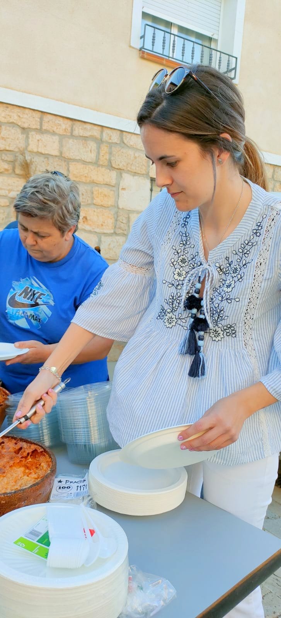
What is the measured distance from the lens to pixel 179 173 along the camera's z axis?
954 mm

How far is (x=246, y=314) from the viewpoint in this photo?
1005 millimetres

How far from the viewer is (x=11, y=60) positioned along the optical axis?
3570 mm

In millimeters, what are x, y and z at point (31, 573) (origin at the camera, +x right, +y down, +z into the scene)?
(-155, 378, 648)

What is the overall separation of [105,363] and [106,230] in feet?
8.45

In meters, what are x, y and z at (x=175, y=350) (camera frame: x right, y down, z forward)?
(0.08, 0.10, 1.07)

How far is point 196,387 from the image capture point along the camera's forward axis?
40.7 inches

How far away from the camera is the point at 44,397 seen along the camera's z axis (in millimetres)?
1122

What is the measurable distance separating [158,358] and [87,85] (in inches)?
142

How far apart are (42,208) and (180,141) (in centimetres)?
82

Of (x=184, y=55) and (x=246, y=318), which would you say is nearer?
(x=246, y=318)

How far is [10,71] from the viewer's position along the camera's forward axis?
11.7 ft

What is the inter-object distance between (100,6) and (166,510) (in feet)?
13.9

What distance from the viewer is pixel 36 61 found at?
12.1 ft

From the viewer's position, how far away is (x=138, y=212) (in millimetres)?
4492

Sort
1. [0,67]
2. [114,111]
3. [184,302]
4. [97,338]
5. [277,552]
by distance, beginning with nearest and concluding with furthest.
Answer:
[277,552] → [184,302] → [97,338] → [0,67] → [114,111]

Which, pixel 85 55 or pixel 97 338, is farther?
pixel 85 55

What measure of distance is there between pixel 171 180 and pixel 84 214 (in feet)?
10.7

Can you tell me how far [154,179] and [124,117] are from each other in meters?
0.65

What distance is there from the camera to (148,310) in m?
1.21

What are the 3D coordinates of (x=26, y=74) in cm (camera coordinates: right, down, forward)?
(-91, -188, 364)

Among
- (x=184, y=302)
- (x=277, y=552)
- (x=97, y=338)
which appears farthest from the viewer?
(x=97, y=338)

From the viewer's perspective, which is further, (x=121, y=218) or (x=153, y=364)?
(x=121, y=218)
